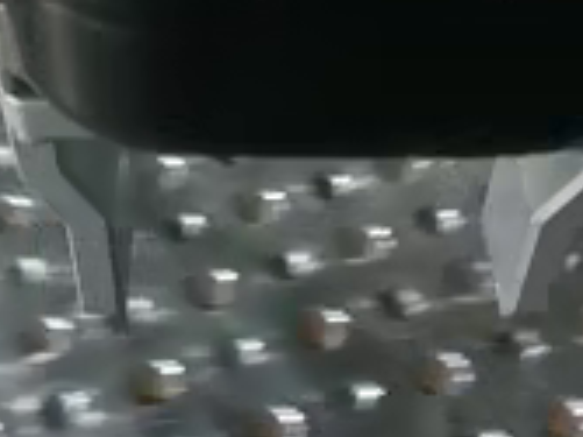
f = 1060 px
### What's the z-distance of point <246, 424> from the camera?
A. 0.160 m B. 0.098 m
A

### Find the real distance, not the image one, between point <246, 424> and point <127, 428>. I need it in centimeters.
1.8 cm.

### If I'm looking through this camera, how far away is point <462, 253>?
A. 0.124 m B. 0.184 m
B

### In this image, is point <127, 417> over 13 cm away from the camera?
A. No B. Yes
B

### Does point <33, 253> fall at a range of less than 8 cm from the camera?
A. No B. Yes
A

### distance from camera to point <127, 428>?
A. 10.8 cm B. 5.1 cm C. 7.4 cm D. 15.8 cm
D

